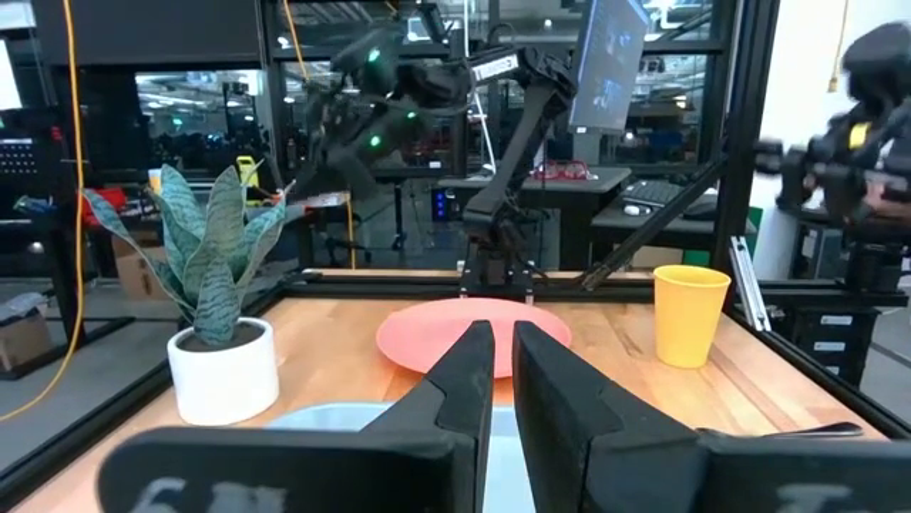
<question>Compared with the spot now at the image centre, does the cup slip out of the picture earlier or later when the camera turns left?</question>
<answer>Earlier.</answer>
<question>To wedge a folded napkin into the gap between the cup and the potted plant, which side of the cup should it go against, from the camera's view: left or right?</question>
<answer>Left.</answer>
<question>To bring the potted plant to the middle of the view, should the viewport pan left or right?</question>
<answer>Left.</answer>
